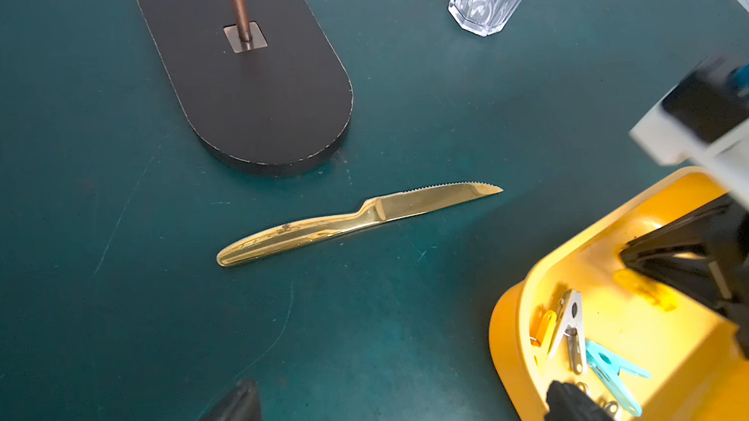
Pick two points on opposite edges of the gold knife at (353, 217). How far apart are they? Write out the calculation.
True size ≈ 19.6 cm
Edge pixels: (217, 255), (480, 183)
Size in pixels = sqrt((480 - 217)^2 + (255 - 183)^2) = 273 px
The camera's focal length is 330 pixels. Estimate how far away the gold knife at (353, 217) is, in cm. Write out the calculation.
Distance from the camera = focal length * true size / size in pixels = 330 * 19.6 / 273 = 23.7 cm
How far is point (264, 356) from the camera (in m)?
0.20
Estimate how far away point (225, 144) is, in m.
0.22
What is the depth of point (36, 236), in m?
0.19
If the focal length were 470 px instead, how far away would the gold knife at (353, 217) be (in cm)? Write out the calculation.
Distance from the camera = focal length * true size / size in pixels = 470 * 19.6 / 273 = 33.7 cm
